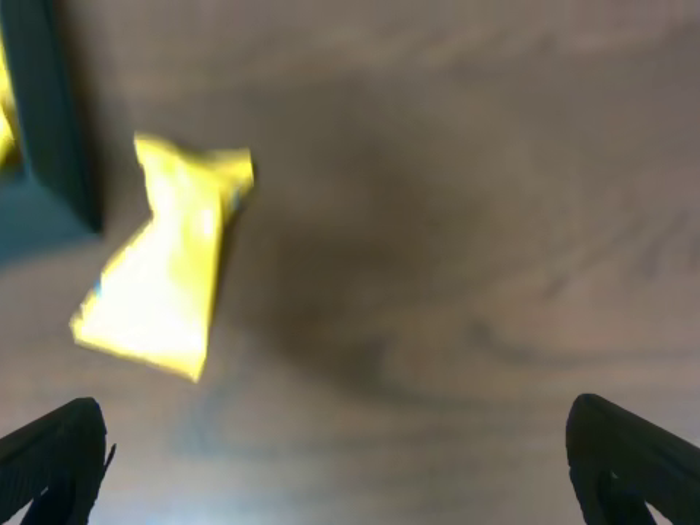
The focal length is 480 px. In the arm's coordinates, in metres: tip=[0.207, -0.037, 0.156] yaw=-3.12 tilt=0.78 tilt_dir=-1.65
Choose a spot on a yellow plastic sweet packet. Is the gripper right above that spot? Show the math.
Yellow plastic sweet packet: pixel (143, 315)
Going straight down, the gripper lands at: (297, 433)
Error right in the picture ≈ -0.082 m
Error up in the picture ≈ 0.058 m
Picture right, in the arm's axes = (cos(yaw), sin(yaw)) = (cos(-3.12), sin(-3.12)) = (-1.000, -0.022)
Picture up, in the arm's axes = (-sin(yaw), cos(yaw)) = (0.022, -1.000)
Move = error right × picture right + error up × picture up = -0.082 × (-1.000, -0.022) + 0.058 × (0.022, -1.000) = (0.083, -0.056) m
Target = tip + move = (0.207, -0.037) + (0.083, -0.056) = (0.290, -0.093) m
Length of the move = √(0.083² + (-0.056)²) = 0.100 m
Lined up (within 0.02 m)? 0.100 ≥ 0.02, so no
